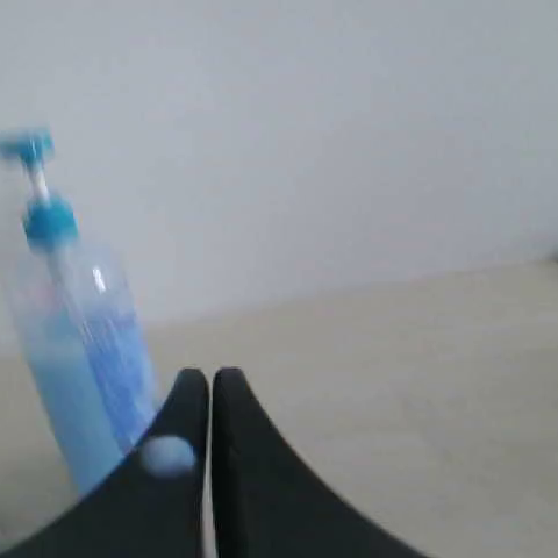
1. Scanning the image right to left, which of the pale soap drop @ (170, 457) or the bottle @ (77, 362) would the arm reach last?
the bottle
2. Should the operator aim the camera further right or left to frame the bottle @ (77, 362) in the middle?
left
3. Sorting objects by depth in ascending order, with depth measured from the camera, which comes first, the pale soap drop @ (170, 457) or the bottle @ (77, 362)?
the pale soap drop
